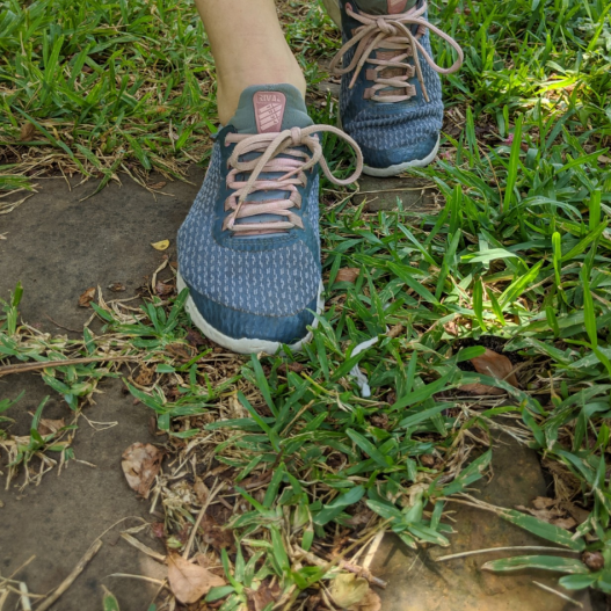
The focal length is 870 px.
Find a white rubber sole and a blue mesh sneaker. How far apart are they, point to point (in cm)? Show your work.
White rubber sole: at (245, 340), depth: about 57.9 cm
Blue mesh sneaker: at (259, 227), depth: about 60.3 cm
Offset in the image plane: about 7.6 cm
Depth offset = 60.3 - 57.9 = 2.4 cm
Total distance = sqrt(offset in the image plane^2 + depth offset^2) = sqrt(7.6^2 + 2.4^2) = 8.0 cm
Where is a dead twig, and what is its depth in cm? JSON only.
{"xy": [48, 604], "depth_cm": 46.6}
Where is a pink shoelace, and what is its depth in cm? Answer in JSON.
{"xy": [284, 171], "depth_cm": 62.3}
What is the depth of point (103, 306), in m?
0.623
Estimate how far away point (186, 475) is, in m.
0.524
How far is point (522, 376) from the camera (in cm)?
56.2
